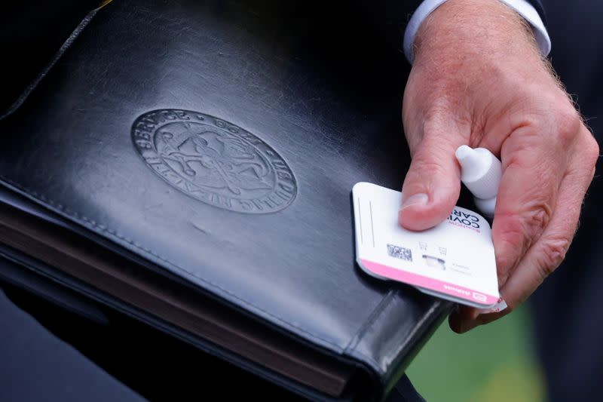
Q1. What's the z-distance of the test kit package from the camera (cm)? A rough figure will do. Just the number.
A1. 42

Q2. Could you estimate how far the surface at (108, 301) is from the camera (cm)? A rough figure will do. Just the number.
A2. 38

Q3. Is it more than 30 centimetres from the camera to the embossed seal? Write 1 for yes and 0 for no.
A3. 1

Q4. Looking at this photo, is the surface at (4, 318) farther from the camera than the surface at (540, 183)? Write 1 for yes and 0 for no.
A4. 0

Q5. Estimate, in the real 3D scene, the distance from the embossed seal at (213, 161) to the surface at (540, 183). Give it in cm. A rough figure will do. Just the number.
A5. 15

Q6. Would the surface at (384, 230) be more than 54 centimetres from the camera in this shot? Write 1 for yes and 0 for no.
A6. 0

